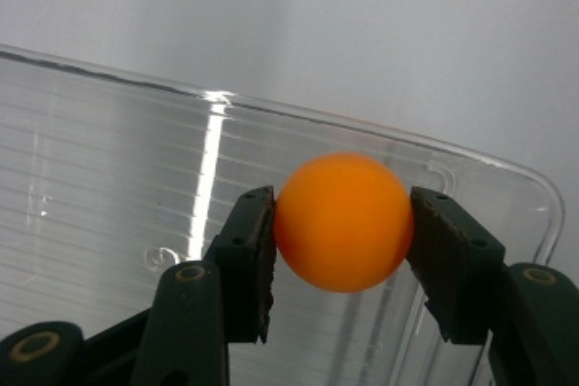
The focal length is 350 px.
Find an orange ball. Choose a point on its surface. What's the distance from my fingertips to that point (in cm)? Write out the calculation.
Where the fingertips would meet: at (341, 216), depth ≈ 11.4 cm
Orange ball: at (343, 221), depth ≈ 7.8 cm
Ahead = object depth - fingertip depth = 7.8 - 11.4 = -3.6 cm
Right of the fingertips ≈ -0.3 cm
Down from the fingertips ≈ -0.1 cm
Straight-line distance = √(ahead² + right² + down²) = √((-3.6)² + (-0.3)² + (-0.1)²) = 3.6 cm
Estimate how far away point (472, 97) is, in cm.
15.3
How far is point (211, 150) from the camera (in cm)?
16.6
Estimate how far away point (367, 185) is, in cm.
8.3
